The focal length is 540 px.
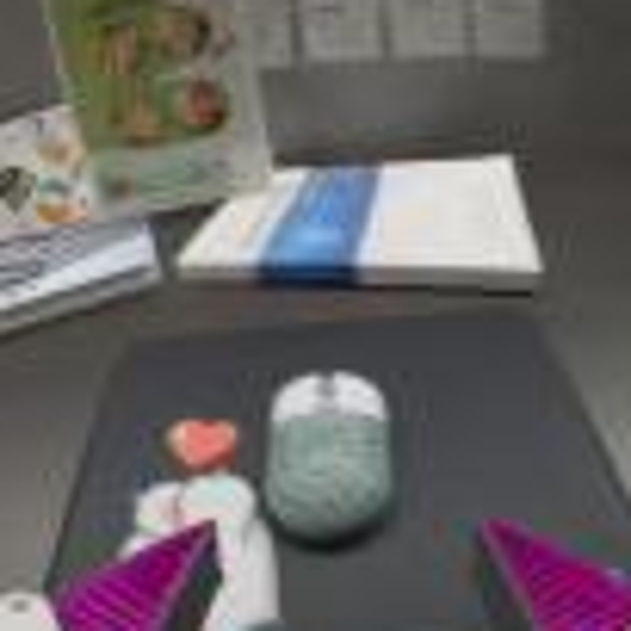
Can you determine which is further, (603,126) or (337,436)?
(603,126)

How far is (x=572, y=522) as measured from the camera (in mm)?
228

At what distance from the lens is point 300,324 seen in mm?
398

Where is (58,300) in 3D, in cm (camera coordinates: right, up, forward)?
(-22.3, 1.4, 43.4)

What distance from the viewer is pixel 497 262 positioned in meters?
0.401

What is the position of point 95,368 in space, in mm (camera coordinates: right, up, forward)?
(-163, -39, 378)

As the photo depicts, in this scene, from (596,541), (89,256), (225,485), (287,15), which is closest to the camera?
(596,541)

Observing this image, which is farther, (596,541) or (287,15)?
(287,15)

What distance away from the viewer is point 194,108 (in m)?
0.532

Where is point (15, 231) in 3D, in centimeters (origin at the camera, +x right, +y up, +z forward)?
(-38.0, 10.6, 60.4)

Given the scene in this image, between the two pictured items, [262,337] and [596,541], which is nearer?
[596,541]

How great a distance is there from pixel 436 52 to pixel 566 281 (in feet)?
1.084

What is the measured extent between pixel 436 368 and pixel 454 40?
0.433 m

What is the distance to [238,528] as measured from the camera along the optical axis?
249 mm

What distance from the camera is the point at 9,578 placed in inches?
8.88

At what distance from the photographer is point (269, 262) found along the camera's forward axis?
0.436 metres

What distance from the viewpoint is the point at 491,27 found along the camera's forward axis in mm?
554

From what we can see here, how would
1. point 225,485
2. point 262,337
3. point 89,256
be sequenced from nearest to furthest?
point 225,485 → point 262,337 → point 89,256

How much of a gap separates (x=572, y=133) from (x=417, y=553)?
0.610 meters

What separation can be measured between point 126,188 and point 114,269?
0.474ft

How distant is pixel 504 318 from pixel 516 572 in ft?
0.905

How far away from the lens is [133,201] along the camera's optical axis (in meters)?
0.586

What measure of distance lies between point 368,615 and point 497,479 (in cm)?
10.0
